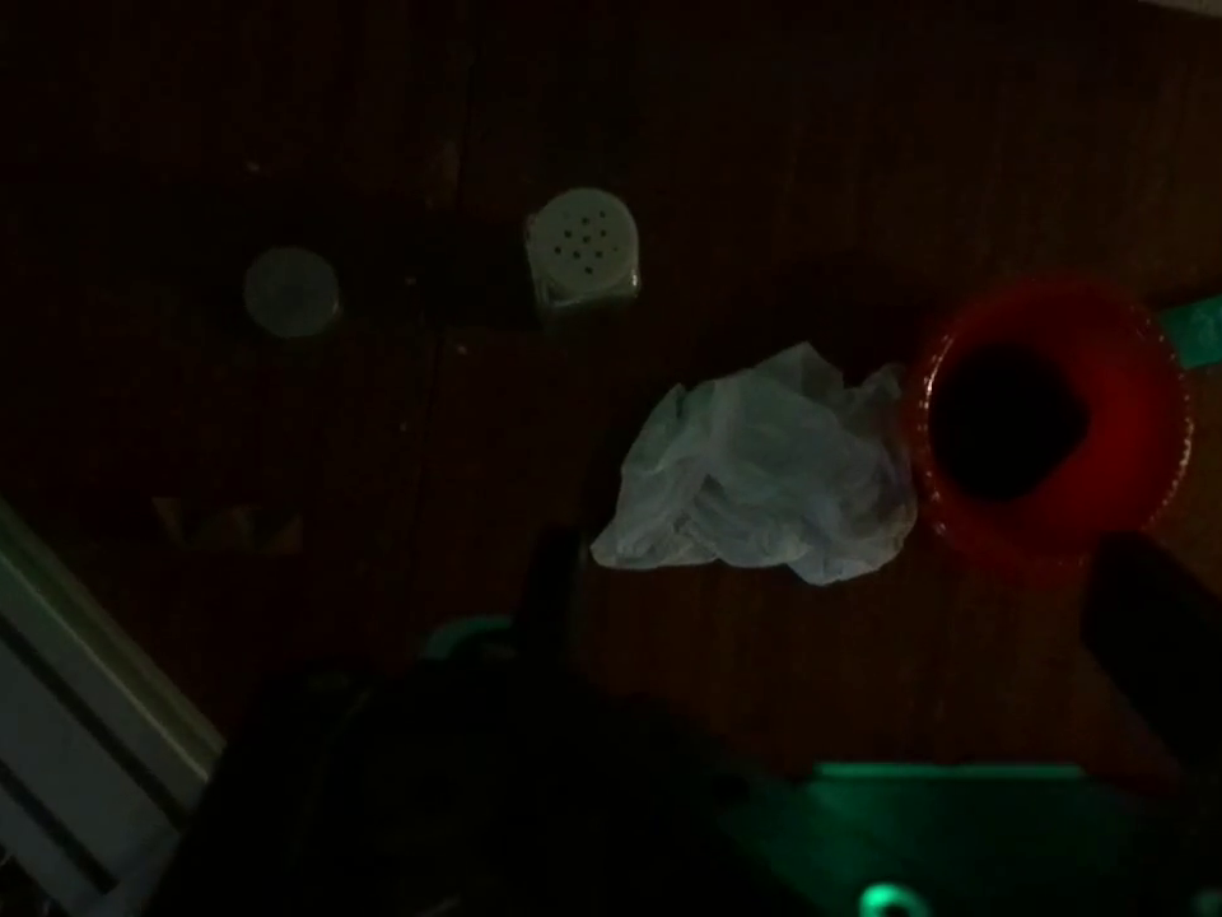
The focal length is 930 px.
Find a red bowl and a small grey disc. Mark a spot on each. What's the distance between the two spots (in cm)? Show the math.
Red bowl: at (1133, 426), depth ≈ 47.6 cm
Small grey disc: at (290, 291), depth ≈ 43.8 cm
Difference across the image ≈ 42.0 cm
Depth difference = 47.6 − 43.8 = 3.8 cm
Total distance = √(difference across the image² + depth difference²) = √(42.0² + 3.8²) = 42.2 cm
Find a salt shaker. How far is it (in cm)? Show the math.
Position in the image: (586, 243)
Opposite edges: (570, 189), (595, 306)
Size in pixels = √((595 − 570)² + (306 − 189)²) = 120 px
Physical size ≈ 4.5 cm
Depth = focal length × physical size ÷ size in pixels = 930 × 4.5 ÷ 120 = 34.9 cm
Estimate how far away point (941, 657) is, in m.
0.499
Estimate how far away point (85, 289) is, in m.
0.437
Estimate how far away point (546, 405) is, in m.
0.466
